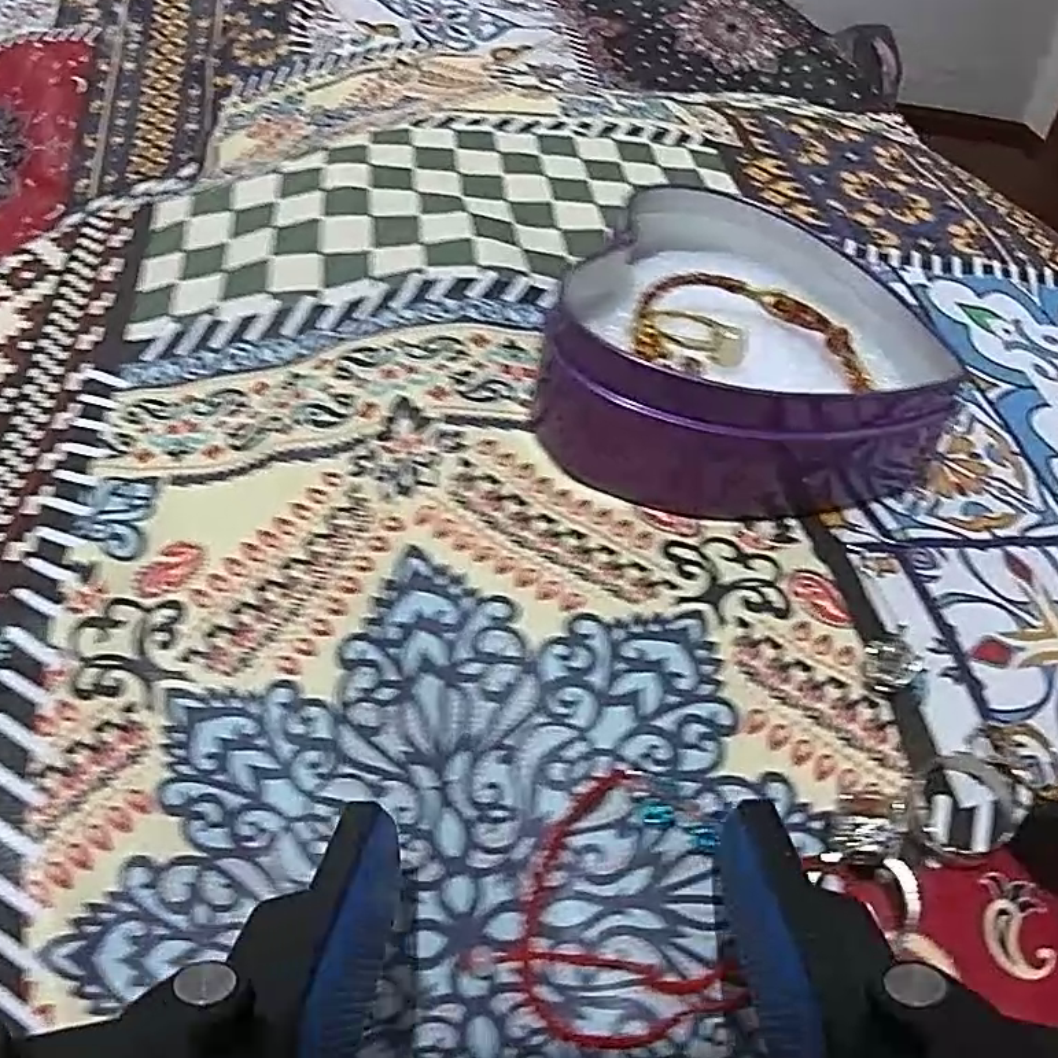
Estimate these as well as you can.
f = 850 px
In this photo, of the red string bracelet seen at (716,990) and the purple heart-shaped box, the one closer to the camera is the red string bracelet.
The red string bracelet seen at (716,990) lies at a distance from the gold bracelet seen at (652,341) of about 13.0 cm.
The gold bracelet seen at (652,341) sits 17.7 cm from the camera.
